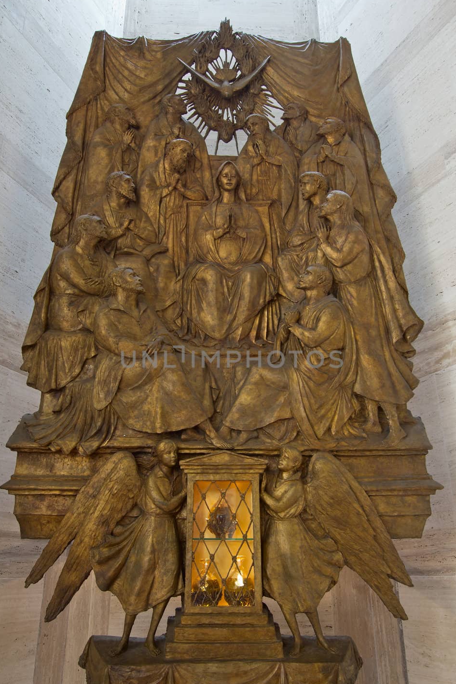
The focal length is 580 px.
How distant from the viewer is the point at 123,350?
376 centimetres

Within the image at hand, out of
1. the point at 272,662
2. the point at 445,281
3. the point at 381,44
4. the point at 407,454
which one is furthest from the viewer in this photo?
the point at 381,44

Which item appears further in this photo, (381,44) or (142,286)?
(381,44)

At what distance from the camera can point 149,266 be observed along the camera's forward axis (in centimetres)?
429

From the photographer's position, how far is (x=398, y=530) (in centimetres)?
350

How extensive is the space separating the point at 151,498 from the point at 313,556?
101 cm

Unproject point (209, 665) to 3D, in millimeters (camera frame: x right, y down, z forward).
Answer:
(-100, 1715, 3059)

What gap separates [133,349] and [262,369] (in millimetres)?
844

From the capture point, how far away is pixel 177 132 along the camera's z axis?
469cm

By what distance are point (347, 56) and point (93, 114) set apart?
85.0 inches

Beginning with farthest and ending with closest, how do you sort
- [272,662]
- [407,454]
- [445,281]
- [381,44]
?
[381,44], [445,281], [407,454], [272,662]

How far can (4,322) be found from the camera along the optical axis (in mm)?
4585

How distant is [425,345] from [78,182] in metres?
2.94

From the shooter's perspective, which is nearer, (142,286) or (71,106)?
(142,286)

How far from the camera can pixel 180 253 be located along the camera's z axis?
4.43 meters

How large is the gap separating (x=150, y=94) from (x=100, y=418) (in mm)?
2817

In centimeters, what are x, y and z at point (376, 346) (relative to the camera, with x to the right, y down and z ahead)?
(99, 3, 389)

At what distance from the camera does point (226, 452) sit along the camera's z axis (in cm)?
351

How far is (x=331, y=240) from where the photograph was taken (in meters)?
4.10

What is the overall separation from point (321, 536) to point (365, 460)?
549 mm

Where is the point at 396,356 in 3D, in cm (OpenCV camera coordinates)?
(113, 10, 392)

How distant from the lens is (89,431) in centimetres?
365
